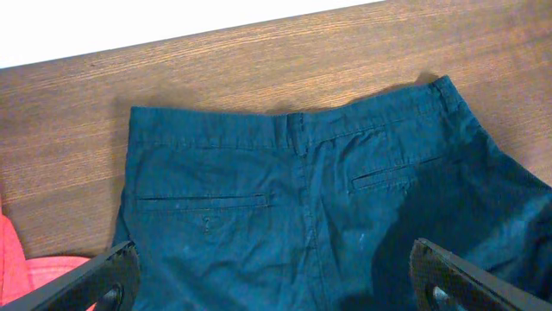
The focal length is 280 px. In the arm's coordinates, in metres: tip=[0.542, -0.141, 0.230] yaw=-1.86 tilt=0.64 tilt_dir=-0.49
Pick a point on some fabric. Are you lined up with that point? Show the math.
Fabric: pixel (280, 206)
Going straight down, the gripper lands at: (246, 218)
Gap right in the image ~ 0.038 m
Gap up in the image ~ 0.015 m
Image right, in the arm's axes = (cos(yaw), sin(yaw)) = (cos(-1.86), sin(-1.86)) = (-0.285, -0.958)
Image up, in the arm's axes = (-sin(yaw), cos(yaw)) = (0.958, -0.285)
Move = gap right * image right + gap up * image up = 0.038 * (-0.285, -0.958) + 0.015 * (0.958, -0.285) = (0.004, -0.041) m
Target = tip + move = (0.542, -0.141) + (0.004, -0.041) = (0.546, -0.182) m
Length of the move = sqrt(0.004**2 + (-0.041)**2) = 0.041 m
Lined up (within 0.02 m)? 0.041 >= 0.02, so no
